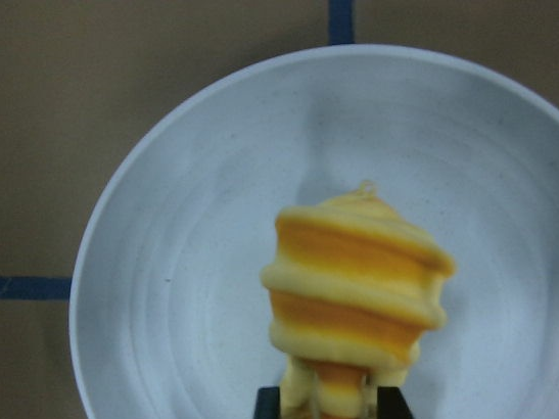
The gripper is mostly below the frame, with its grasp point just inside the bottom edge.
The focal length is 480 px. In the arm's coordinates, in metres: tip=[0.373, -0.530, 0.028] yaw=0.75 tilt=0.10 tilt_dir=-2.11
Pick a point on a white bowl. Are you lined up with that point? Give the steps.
White bowl: pixel (473, 157)
Going straight down, the gripper lands at: (328, 416)
Gap right in the picture ≈ 0.052 m
Gap up in the picture ≈ 0.085 m
Picture right, in the arm's axes = (cos(yaw), sin(yaw)) = (cos(0.75), sin(0.75)) = (0.732, 0.682)
Picture up, in the arm's axes = (-sin(yaw), cos(yaw)) = (-0.682, 0.732)
Move = gap right * picture right + gap up * picture up = 0.052 * (0.732, 0.682) + 0.085 * (-0.682, 0.732) = (-0.020, 0.098) m
New position = tip + move = (0.373, -0.530) + (-0.020, 0.098) = (0.353, -0.432) m
Distance to move = sqrt((-0.020)^2 + 0.098^2) = 0.100 m
Lined up (within 0.02 m)? 0.100 >= 0.02, so no
